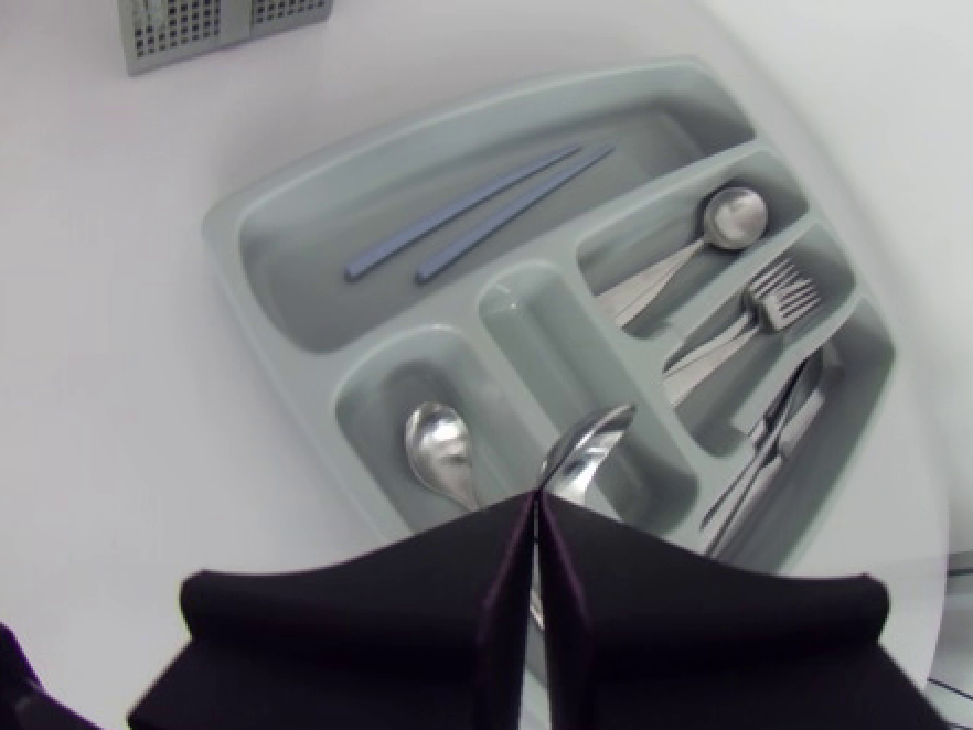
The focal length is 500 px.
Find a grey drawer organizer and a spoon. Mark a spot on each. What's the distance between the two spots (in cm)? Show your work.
Grey drawer organizer: pixel (490, 340), depth ≈ 18.8 cm
Spoon: pixel (437, 433), depth ≈ 19.9 cm
Difference across the image ≈ 4.3 cm
Depth difference = 19.9 − 18.8 = 1.1 cm
Straight-line distance = √(difference across the image² + depth difference²) = √(4.3² + 1.1²) = 4.4 cm
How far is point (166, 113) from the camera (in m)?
0.19
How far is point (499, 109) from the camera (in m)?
0.23
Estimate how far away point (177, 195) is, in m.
0.19
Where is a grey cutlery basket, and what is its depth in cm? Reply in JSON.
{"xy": [206, 31], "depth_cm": 19.2}
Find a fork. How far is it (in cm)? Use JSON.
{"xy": [779, 294], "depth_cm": 32.8}
